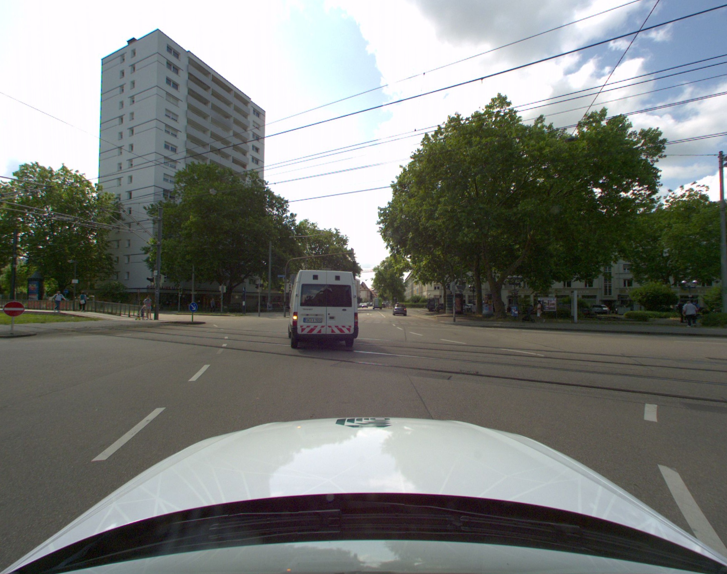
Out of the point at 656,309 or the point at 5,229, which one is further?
the point at 5,229

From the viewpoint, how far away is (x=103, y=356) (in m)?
8.49

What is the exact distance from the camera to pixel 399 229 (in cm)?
2791

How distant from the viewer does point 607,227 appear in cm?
2573

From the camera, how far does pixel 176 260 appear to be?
41753 millimetres

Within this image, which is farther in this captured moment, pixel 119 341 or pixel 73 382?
pixel 119 341

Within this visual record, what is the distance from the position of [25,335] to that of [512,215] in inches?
1094

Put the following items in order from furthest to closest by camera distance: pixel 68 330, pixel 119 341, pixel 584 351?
pixel 68 330, pixel 119 341, pixel 584 351

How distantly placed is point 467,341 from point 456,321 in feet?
51.8

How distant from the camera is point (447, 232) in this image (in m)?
25.1

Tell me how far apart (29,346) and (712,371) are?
59.8ft

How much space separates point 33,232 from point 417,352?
60.0 meters

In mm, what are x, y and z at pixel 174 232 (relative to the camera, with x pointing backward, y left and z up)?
(-47531, 27332, 7764)

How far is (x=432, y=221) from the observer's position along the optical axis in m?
26.6

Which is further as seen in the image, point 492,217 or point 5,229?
point 5,229

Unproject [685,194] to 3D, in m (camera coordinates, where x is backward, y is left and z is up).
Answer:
(-45.45, -43.31, 12.28)

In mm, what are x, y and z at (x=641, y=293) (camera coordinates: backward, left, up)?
(-37248, -30837, -694)

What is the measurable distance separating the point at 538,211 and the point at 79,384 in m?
26.1

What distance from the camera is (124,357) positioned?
842cm

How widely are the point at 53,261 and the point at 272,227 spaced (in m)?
33.0

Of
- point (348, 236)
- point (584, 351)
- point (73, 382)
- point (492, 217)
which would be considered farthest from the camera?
point (348, 236)

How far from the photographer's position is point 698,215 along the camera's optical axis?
40.8 meters

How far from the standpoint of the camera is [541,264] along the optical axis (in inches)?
1349
